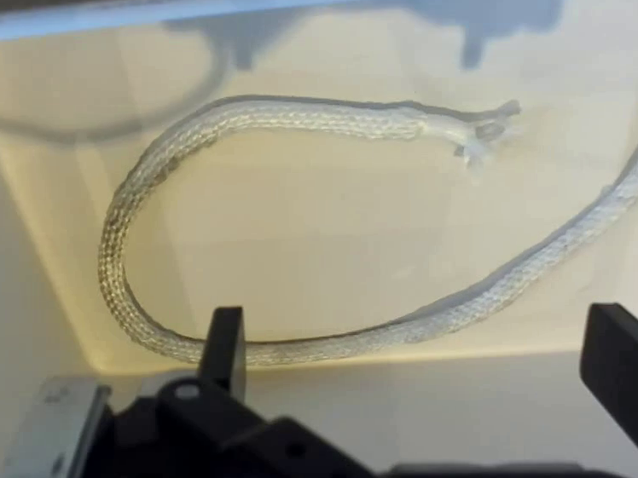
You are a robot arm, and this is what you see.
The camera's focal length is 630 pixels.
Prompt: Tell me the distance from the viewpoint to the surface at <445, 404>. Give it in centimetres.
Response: roughly 39.2cm

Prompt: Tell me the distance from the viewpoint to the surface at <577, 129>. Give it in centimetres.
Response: roughly 30.8cm

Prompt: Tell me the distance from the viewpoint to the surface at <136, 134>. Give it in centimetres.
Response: roughly 31.6cm

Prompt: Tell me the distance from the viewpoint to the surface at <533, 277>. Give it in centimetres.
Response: roughly 35.9cm

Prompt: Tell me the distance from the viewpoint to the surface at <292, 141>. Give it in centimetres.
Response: roughly 31.6cm

